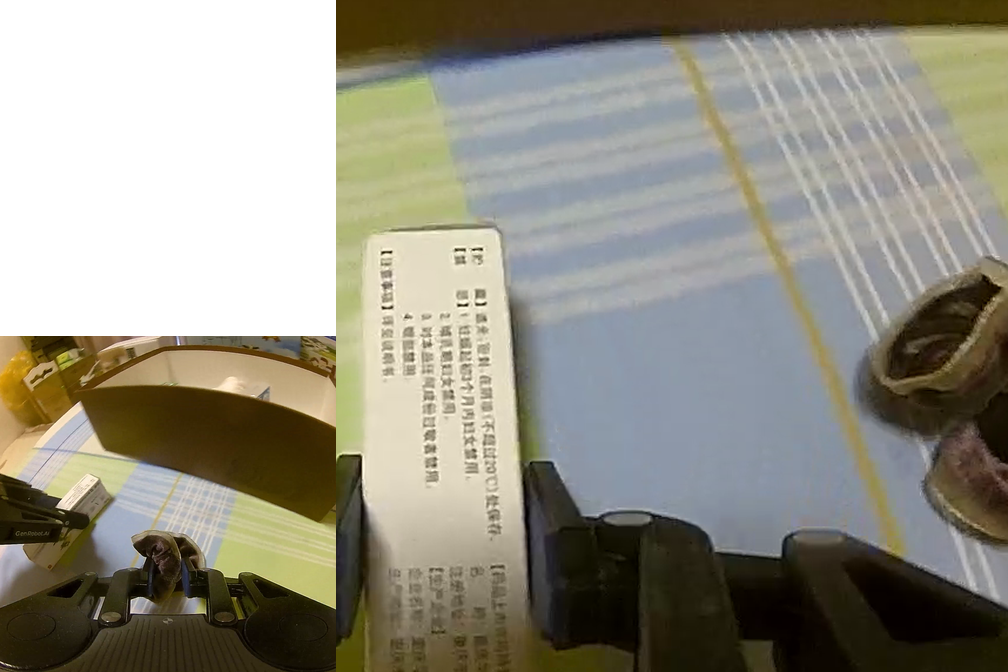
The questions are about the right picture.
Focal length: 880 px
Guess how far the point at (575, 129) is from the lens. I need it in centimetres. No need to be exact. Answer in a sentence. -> In camera coordinates, the point at (575, 129) has a depth of 22cm.
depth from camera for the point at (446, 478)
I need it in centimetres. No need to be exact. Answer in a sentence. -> The estimated depth of the point at (446, 478) from the camera is 13cm.
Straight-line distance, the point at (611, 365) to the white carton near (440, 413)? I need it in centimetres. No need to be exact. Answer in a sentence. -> The straight-line distance between the point at (611, 365) and the white carton near (440, 413) is 6cm.
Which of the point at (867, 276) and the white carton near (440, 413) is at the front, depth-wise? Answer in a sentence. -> Between the point at (867, 276) and the white carton near (440, 413), the one more in the foreground is the white carton near (440, 413).
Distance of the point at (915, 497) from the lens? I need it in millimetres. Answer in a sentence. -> The camera is separated from the point at (915, 497) by 201mm.
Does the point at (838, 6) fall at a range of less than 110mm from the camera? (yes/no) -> no
